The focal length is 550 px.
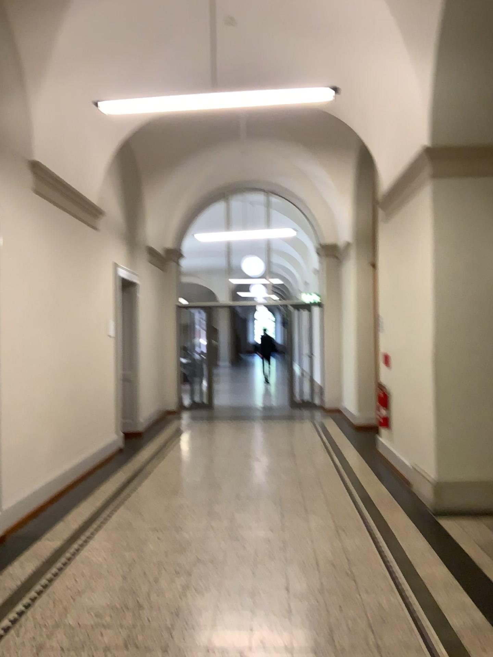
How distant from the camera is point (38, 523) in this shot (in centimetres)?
427

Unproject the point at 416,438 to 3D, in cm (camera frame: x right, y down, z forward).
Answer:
(153, 102, 499)

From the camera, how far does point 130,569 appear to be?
3.49 m

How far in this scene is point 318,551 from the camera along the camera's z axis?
12.4 ft

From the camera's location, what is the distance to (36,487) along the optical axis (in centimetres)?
459

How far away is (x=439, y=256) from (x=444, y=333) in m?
0.64

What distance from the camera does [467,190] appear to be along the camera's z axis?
4.66 meters

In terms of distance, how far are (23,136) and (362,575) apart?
168 inches

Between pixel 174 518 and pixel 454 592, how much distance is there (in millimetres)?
2203

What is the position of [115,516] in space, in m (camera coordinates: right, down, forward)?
(-1.07, 1.54, 4.48)

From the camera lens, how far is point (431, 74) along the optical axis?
4.56 m

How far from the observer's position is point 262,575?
340 cm

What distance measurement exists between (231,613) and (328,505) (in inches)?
78.3

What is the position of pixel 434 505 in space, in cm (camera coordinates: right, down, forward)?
(154, 148, 455)

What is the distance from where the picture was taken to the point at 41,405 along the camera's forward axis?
15.8 ft

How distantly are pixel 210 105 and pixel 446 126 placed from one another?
2250 millimetres

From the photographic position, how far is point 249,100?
134 inches
